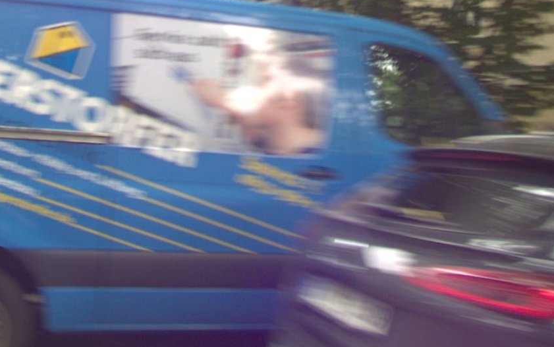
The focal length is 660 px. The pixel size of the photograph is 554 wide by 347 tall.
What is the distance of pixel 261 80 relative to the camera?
3947mm

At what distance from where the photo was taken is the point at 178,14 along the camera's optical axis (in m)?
3.76

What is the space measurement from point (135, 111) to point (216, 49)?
619 mm

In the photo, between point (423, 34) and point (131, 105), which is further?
point (423, 34)

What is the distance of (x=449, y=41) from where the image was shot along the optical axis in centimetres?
455

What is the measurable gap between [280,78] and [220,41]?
431mm

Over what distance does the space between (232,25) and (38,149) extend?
4.45 feet

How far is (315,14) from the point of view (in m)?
4.13

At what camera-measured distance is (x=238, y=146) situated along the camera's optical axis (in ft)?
12.7

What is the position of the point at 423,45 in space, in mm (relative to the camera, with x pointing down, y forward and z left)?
(-813, 4449, -934)

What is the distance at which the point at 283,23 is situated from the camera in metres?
4.03

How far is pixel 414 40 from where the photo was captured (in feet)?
14.4

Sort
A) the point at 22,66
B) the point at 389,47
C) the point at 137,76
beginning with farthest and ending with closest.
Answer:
the point at 389,47 → the point at 137,76 → the point at 22,66

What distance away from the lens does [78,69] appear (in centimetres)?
349

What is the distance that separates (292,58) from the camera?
13.3 feet

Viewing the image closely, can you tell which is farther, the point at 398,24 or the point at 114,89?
the point at 398,24

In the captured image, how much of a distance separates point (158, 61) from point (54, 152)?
783mm

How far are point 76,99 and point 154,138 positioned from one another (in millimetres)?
490

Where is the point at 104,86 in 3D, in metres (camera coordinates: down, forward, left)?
(-0.47, 3.56, 0.96)

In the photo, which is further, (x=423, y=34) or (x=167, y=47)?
(x=423, y=34)

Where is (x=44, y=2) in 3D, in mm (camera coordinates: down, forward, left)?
(-918, 3450, 1287)

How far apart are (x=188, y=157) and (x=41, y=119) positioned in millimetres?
850

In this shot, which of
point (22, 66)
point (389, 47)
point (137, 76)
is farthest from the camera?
point (389, 47)
